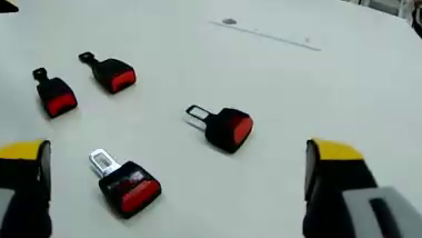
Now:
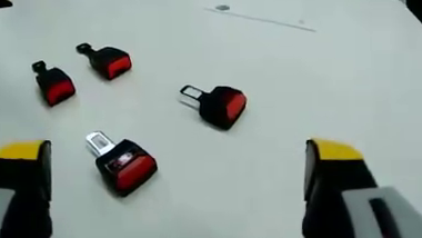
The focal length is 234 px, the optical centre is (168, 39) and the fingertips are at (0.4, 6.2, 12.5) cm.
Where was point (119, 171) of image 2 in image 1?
[123, 194]
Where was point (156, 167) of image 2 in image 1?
[160, 191]
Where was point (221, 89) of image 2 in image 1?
[228, 111]
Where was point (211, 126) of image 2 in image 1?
[217, 149]
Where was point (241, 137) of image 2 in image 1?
[247, 161]
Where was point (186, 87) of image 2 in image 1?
[192, 107]
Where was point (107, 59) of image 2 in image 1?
[111, 72]
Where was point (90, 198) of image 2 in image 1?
[92, 218]
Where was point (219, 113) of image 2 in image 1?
[225, 137]
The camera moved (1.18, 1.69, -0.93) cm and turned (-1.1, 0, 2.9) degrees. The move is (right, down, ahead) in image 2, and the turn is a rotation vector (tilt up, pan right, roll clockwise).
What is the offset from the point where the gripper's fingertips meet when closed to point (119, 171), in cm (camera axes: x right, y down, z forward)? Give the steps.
Same point in image 1: (123, 194)
Lens distortion: too large to triangulate
Depth: about 18.8 cm
Right of the camera: about -4.5 cm
Down from the camera: about 12.1 cm
Offset = (right, down, depth) - fingertips = (-4.5, 12.1, 18.8) - (0.4, 6.2, 12.5) = (-4.9, 5.9, 6.3) cm
Is that point where the fingertips would close? no
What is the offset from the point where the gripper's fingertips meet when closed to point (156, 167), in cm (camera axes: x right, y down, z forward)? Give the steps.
Same point in image 1: (160, 191)
Lens distortion: too large to triangulate
Depth: about 20.7 cm
Right of the camera: about -1.3 cm
Down from the camera: about 12.7 cm
Offset = (right, down, depth) - fingertips = (-1.3, 12.7, 20.7) - (0.4, 6.2, 12.5) = (-1.7, 6.5, 8.2) cm
Is that point where the fingertips would close? no
